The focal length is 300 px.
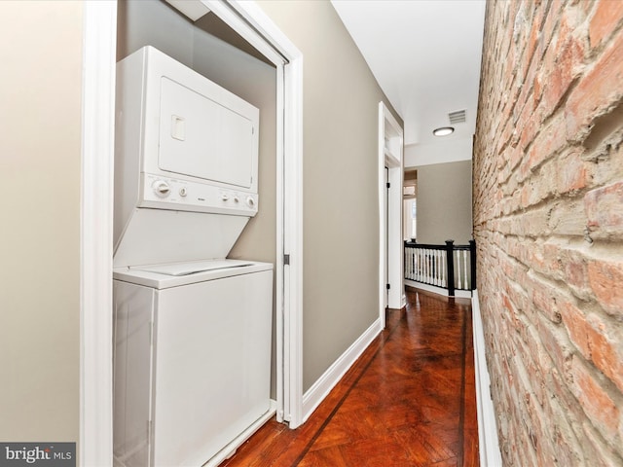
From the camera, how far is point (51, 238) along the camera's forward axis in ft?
2.62

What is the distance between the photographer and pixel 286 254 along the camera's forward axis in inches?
69.5

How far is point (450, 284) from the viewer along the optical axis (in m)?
5.15

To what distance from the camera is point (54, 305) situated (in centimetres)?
80

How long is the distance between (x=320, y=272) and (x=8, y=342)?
1.56m

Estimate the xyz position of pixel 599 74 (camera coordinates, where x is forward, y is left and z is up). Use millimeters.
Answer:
(404, -390, 216)

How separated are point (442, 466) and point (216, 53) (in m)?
2.81

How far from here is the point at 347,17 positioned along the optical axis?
2311mm

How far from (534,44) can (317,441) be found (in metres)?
1.89

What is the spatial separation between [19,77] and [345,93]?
2.09 metres

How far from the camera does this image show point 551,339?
61 cm

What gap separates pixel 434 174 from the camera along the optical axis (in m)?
5.95

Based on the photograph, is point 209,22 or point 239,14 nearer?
point 239,14

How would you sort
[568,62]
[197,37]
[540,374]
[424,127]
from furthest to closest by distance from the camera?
[424,127] > [197,37] > [540,374] > [568,62]

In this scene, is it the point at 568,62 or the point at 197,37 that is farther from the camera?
the point at 197,37

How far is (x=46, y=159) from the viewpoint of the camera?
786mm

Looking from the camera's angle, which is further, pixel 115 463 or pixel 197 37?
pixel 197 37

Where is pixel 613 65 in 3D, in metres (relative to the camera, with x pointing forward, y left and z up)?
(0.37, -0.38, 0.21)

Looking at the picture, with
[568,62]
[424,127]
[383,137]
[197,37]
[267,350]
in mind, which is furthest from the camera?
[424,127]

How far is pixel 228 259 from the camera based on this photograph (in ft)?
6.57

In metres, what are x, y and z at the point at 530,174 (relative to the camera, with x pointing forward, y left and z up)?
(0.82, -0.60, 0.16)

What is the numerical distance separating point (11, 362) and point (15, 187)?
0.44m

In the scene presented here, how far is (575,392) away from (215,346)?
1349mm
